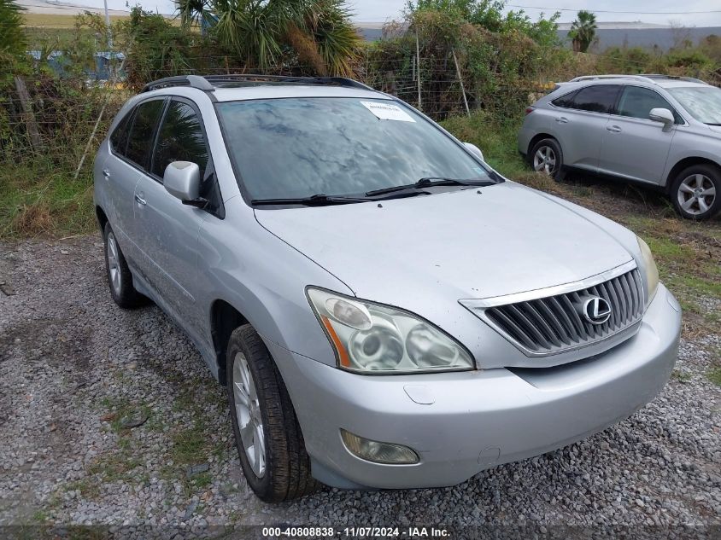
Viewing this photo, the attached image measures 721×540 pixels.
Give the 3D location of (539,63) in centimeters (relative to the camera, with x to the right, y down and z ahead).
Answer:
(350, -404, 1198)

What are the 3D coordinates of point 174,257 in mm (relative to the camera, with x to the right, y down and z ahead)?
(-949, -65, 3128)

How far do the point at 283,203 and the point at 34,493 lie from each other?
5.52 ft

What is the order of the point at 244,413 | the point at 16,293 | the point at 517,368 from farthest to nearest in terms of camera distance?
the point at 16,293
the point at 244,413
the point at 517,368

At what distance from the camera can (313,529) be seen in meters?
2.45

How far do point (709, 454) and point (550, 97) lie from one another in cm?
714

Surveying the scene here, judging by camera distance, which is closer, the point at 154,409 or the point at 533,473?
the point at 533,473

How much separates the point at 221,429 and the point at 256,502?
61 centimetres

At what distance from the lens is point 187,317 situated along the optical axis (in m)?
3.15

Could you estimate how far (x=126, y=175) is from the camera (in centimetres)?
399

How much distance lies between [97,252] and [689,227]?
6.36m

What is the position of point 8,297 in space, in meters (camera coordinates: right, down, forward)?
(-2.89, 0.22, 5.03)

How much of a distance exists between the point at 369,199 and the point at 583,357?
3.96ft

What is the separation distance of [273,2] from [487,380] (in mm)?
7970

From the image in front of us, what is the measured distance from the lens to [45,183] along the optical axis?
24.2 feet

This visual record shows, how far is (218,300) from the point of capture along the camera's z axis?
2701 mm

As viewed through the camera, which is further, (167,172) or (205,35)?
(205,35)

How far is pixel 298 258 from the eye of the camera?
230cm

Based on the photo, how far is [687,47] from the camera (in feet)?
76.8

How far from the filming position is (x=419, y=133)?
143 inches

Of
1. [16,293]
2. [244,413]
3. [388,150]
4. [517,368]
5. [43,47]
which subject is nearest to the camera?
[517,368]

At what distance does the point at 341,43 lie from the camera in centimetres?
937

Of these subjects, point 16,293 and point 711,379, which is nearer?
point 711,379
